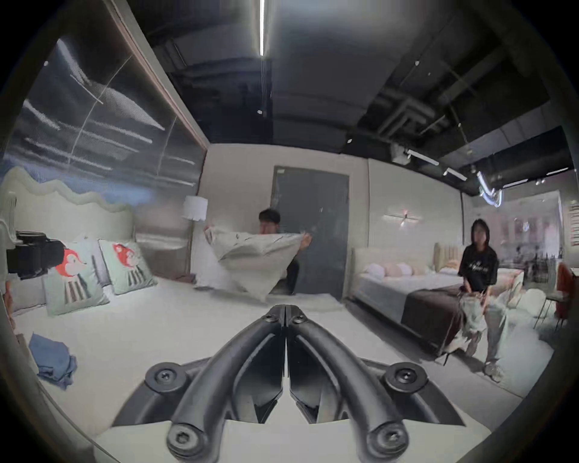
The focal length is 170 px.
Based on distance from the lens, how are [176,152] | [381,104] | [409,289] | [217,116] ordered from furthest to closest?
[217,116]
[381,104]
[176,152]
[409,289]

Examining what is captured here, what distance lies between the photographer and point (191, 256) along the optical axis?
106.06 inches

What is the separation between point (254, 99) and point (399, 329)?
4.416 metres

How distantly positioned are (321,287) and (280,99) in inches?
120.31

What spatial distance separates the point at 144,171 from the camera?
1.371m

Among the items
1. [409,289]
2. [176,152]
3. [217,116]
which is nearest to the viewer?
[409,289]

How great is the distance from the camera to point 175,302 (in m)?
0.834

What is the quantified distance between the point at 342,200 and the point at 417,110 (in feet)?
8.495

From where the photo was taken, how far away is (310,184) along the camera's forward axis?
304.5cm

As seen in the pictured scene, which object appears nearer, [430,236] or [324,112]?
[324,112]

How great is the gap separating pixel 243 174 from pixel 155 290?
2500 millimetres

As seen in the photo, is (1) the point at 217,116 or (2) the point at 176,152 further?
(1) the point at 217,116

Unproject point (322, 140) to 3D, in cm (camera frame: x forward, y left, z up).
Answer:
(279.3, -59.8, 167.5)

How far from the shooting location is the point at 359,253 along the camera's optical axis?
2819 mm

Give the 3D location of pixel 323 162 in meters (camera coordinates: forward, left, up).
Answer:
(3.091, -0.646, 1.341)

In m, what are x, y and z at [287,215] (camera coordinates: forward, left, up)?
(2.969, 0.041, 0.298)

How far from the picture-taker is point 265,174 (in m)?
2.982

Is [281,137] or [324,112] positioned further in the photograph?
[281,137]

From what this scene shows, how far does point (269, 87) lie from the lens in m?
1.652

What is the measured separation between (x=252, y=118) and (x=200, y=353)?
3.856 m

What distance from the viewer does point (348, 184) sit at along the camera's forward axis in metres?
3.108

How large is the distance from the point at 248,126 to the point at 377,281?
11.981 ft

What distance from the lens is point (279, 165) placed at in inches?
118.76
